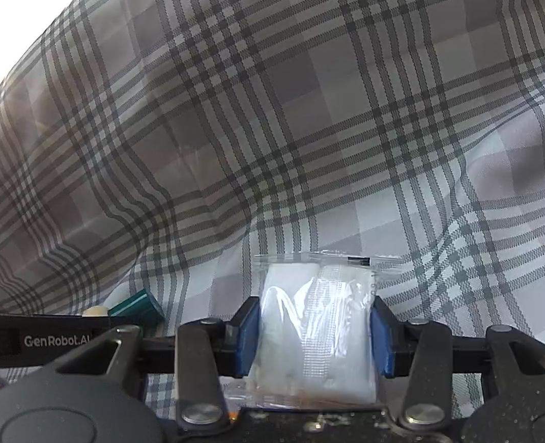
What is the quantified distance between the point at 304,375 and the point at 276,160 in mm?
143

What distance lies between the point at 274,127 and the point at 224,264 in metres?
0.09

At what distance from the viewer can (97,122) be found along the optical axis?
227 millimetres

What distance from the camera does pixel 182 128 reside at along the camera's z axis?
22.1 cm

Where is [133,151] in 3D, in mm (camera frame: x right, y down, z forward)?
(-89, -44, 229)

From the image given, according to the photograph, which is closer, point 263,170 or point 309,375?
point 309,375

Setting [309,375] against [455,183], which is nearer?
[309,375]

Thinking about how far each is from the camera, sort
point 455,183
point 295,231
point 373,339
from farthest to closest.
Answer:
point 295,231, point 455,183, point 373,339

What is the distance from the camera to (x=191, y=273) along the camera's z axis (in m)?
0.25

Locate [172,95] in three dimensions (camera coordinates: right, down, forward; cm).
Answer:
(-6.0, -7.3, 21.1)

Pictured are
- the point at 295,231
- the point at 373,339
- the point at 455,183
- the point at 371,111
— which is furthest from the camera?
the point at 295,231

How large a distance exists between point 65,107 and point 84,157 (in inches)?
1.49

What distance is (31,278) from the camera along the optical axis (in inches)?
11.91

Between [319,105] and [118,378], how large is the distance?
0.18 meters

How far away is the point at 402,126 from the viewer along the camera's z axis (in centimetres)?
21.1

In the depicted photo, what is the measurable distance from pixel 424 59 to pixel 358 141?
2.51 inches

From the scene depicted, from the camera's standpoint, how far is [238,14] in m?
0.19

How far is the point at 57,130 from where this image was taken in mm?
233

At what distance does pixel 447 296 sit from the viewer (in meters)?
0.15

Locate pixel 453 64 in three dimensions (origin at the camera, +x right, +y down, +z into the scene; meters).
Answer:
(0.105, -0.093, 0.193)

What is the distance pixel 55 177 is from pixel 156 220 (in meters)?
0.09

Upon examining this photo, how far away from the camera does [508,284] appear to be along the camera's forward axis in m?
0.14

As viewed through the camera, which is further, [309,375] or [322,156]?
[322,156]
